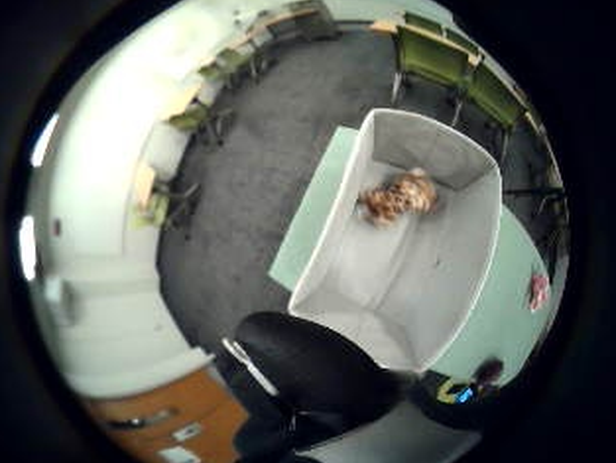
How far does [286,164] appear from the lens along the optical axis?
128.5 centimetres

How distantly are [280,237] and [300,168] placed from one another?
2.009ft

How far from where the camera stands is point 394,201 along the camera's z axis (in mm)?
284

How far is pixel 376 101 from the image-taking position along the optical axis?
3.330ft

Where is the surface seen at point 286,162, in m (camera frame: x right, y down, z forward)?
(-0.178, -0.623, 1.285)

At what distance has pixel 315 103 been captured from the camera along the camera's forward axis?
1.22 metres

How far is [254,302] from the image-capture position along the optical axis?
1.32 metres

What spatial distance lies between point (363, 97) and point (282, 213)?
131.3 centimetres

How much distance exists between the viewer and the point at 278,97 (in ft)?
4.50

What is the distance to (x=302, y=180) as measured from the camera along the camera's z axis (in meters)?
1.23

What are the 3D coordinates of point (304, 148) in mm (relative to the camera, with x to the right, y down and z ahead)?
(-12, -725, 1236)

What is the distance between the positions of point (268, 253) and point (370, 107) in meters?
1.57

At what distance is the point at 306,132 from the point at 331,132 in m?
0.24

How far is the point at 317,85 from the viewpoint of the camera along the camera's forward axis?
4.000 feet

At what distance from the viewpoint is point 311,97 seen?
123.4 cm

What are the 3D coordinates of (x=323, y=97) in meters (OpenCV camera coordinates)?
(0.224, -1.312, 1.192)

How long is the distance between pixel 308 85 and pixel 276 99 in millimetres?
407
